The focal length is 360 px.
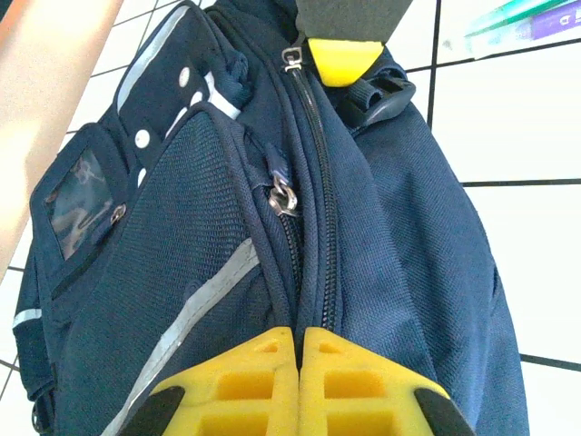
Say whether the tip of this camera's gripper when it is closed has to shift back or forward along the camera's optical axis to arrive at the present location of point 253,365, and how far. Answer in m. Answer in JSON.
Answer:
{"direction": "back", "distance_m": 0.021}

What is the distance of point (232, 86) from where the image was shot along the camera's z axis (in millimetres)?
199

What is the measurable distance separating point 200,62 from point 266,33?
5.0cm

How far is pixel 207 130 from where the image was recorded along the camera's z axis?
15.2cm

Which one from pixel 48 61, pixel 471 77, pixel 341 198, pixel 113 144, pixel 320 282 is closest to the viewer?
pixel 320 282

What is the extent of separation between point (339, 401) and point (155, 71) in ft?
0.94

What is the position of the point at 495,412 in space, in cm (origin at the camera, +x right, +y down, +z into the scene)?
(8.5, 8.0, 14.7)

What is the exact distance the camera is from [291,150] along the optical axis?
140mm

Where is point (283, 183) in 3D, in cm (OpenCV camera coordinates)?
(-0.2, -1.3, 13.1)

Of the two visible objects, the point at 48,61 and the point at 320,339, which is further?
the point at 48,61

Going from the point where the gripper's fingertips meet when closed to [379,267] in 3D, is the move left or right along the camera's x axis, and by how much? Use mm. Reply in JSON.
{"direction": "right", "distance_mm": 31}

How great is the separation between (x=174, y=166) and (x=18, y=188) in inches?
17.80

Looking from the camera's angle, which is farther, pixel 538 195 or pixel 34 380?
pixel 34 380

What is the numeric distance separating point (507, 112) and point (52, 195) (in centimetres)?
38.1

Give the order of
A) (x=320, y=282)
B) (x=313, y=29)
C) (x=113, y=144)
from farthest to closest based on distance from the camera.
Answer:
1. (x=113, y=144)
2. (x=313, y=29)
3. (x=320, y=282)

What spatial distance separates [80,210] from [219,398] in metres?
0.30

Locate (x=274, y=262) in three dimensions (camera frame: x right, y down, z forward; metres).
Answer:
(-0.005, 0.014, 0.117)

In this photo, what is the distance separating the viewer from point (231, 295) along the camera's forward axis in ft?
0.43

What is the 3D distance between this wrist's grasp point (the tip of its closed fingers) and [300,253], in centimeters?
3.5

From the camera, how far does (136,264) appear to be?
0.18m

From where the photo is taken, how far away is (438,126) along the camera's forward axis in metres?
0.25

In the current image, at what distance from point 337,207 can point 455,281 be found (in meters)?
0.05

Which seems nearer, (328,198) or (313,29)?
(328,198)

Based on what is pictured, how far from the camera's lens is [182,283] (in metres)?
0.15

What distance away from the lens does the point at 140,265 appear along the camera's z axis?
0.586 feet

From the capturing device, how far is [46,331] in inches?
11.48

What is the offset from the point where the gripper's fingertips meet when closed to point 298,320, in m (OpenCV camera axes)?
(0.001, -0.004, 0.013)
